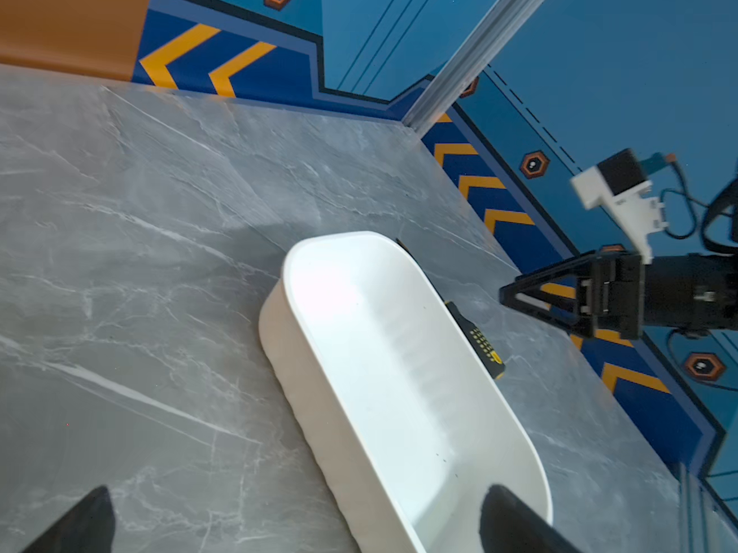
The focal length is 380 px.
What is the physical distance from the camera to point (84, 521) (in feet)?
0.22

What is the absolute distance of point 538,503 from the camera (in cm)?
29.7

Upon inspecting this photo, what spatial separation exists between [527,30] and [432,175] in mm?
300

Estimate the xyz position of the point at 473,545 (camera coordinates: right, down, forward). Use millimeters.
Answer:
(72, 180, 279)

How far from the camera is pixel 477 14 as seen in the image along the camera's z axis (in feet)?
2.27

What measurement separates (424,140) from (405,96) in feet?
0.57

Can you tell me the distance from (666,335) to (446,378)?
0.56m

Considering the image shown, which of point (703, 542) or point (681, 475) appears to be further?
point (681, 475)

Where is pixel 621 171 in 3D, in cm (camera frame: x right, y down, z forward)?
(21.9, -8.6, 38.6)

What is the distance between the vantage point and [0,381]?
0.16 meters

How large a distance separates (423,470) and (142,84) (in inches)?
16.96

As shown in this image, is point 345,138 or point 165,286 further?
point 345,138

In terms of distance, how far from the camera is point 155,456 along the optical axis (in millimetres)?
193

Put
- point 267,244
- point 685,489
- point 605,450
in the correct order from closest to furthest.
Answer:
point 267,244, point 605,450, point 685,489

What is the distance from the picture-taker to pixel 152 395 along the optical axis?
208mm

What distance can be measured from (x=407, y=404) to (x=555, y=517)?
0.647 ft

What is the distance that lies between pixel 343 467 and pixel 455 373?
0.500 feet

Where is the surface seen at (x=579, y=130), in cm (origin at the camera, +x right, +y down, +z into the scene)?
(35.8, -23.7, 74.8)

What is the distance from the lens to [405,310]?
371 mm

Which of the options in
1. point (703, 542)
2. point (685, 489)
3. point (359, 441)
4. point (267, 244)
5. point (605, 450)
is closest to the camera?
point (359, 441)

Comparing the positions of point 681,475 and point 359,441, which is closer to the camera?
point 359,441

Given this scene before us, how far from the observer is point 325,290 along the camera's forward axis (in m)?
0.35

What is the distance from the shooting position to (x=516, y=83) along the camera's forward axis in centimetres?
78.6
